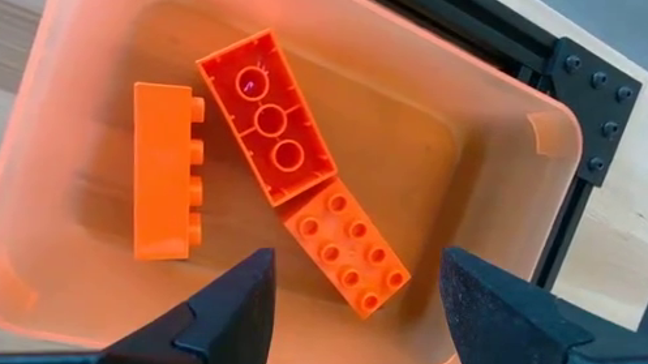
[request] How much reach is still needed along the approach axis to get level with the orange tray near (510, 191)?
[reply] 8.8 cm
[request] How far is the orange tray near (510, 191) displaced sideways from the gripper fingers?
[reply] right by 7.7 cm
